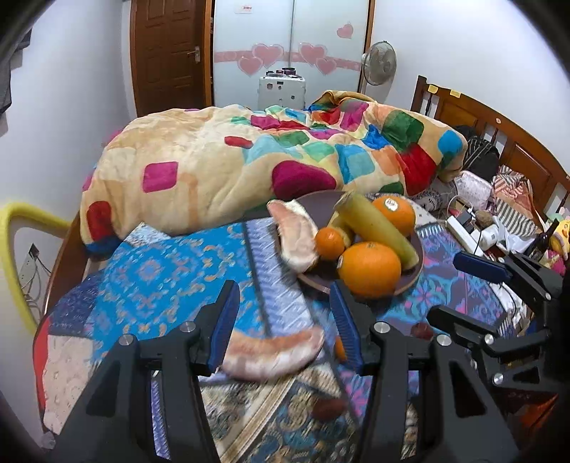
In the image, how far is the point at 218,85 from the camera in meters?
1.55

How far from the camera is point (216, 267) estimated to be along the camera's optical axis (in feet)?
0.80

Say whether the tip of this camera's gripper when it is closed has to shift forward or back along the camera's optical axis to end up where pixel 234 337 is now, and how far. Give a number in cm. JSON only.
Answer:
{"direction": "forward", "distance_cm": 4.3}

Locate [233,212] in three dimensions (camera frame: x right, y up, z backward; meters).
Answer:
(-0.107, 0.035, -0.438)

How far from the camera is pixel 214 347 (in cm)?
6.9

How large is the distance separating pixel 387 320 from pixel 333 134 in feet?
2.02

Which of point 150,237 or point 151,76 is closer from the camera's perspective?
point 150,237

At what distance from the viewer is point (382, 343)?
6.5cm

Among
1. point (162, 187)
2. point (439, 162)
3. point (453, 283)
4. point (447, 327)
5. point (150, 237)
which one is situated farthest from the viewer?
point (439, 162)

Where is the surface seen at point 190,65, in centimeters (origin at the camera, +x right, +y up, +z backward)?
(-103.1, 177.6, -170.8)

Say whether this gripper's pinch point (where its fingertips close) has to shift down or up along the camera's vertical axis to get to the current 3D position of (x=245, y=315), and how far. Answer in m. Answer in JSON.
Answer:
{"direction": "down", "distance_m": 0.050}

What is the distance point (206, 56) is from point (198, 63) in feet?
2.09

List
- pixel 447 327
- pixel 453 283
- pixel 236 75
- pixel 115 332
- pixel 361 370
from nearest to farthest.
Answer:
pixel 361 370, pixel 447 327, pixel 115 332, pixel 453 283, pixel 236 75

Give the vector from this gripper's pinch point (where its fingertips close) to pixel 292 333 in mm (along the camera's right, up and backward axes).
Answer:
(6, -62, -58)

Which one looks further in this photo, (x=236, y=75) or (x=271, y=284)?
(x=236, y=75)

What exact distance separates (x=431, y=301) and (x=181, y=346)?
0.26 m

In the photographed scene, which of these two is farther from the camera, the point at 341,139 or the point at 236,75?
the point at 236,75

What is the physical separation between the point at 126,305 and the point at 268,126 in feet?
2.65

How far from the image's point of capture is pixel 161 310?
0.642 ft

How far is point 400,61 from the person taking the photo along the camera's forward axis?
1.25 meters

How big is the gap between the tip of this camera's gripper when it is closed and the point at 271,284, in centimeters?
10.4

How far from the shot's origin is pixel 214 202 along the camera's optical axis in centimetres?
43.4

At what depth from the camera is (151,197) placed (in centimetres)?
42.1

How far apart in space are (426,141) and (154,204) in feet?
2.53

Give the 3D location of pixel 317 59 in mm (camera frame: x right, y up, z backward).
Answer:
(295, 1570, -1554)

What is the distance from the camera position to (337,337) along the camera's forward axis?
180 millimetres

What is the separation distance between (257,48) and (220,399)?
2.12m
